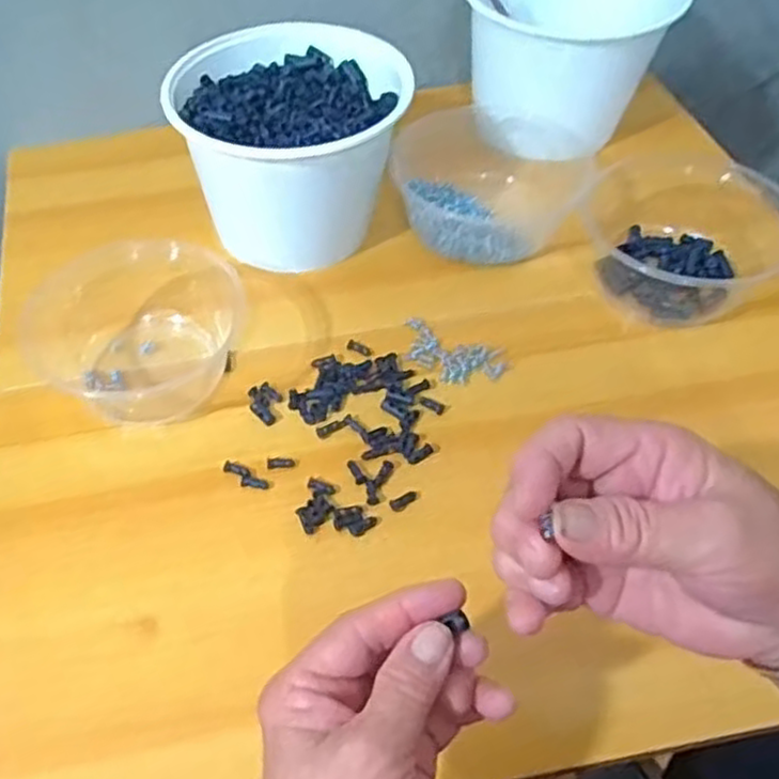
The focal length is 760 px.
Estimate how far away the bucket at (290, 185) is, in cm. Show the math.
Edges: (160, 98), (413, 98)
Physical span ≈ 18.1 cm
Span in pixels = 413 − 160 = 253 px
Distance from the camera = focal length × physical span / span in pixels = 760 × 18.1 / 253 = 54.4 cm
